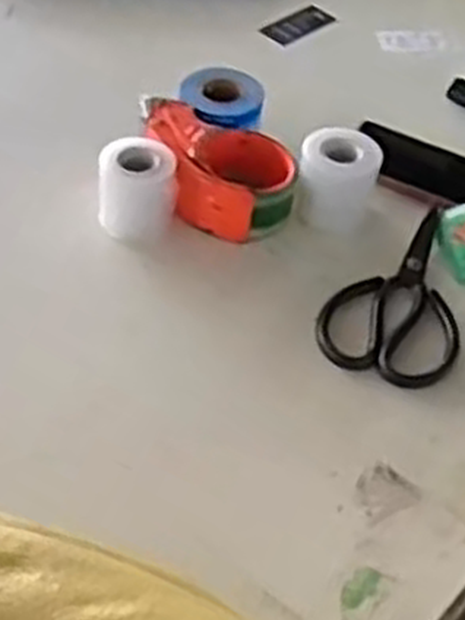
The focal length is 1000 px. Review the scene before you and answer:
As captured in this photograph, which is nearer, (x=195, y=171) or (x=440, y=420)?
(x=440, y=420)

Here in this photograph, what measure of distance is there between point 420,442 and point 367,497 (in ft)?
0.250

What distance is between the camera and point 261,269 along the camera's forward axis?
0.849 meters

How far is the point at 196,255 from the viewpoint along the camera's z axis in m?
0.852

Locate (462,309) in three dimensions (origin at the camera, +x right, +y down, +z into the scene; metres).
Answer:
(0.191, 0.000, 0.832)

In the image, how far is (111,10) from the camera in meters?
1.124

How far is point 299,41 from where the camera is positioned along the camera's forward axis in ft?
3.659

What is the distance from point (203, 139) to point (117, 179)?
9.2 centimetres

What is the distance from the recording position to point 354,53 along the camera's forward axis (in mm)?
1106

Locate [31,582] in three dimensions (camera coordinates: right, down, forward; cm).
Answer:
(-9.1, 12.3, 44.4)

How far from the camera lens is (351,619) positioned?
62.9cm

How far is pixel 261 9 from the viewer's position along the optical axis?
3.785ft

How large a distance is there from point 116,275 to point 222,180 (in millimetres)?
122

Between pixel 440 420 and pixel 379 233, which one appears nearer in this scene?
pixel 440 420

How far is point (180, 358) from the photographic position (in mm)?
788

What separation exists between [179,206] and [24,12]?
1.293 ft

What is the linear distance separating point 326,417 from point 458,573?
0.166 m

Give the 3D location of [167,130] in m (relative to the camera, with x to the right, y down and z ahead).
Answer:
(-0.057, -0.155, 0.875)

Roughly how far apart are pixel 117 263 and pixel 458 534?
343mm

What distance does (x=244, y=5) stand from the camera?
1.155 metres
